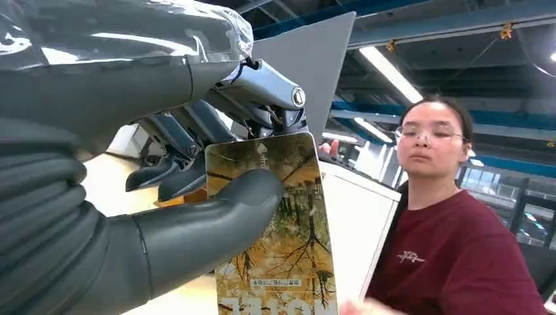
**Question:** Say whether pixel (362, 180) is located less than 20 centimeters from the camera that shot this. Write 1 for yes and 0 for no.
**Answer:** 0

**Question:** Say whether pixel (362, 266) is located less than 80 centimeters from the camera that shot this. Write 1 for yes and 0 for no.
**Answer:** 1

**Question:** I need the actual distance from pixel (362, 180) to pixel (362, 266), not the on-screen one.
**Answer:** 6.0 inches

